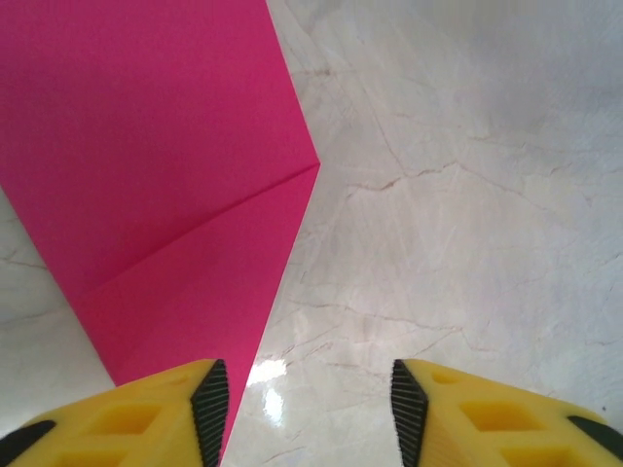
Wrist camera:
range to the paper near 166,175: 12.0 centimetres
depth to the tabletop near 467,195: 19.6 centimetres
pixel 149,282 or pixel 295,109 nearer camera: Pixel 149,282
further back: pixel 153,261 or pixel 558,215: Pixel 558,215
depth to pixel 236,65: 13.0 centimetres
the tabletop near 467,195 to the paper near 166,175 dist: 14.8 centimetres
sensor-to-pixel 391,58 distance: 16.6 centimetres
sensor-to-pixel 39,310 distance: 10.5 centimetres
